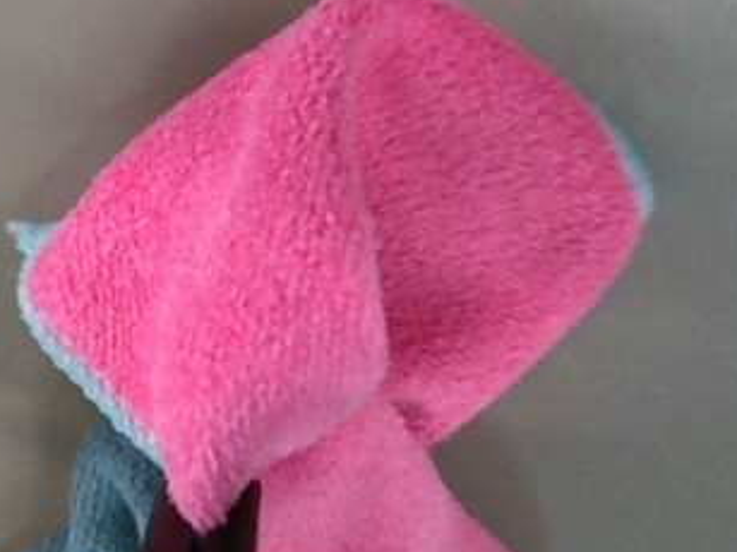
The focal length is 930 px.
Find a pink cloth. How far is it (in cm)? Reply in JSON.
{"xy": [320, 265], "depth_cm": 14.7}
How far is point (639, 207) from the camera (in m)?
0.176
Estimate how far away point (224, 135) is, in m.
0.163
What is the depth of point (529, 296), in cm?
17.9
